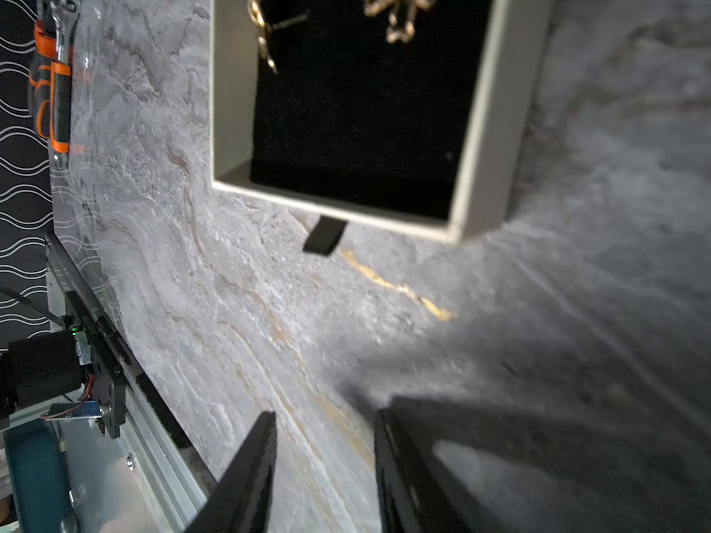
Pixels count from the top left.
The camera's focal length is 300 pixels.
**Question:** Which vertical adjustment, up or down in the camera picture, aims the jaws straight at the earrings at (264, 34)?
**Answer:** up

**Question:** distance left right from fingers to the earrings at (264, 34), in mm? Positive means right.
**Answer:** -18

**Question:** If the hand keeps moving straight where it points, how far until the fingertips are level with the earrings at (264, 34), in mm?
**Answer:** 34

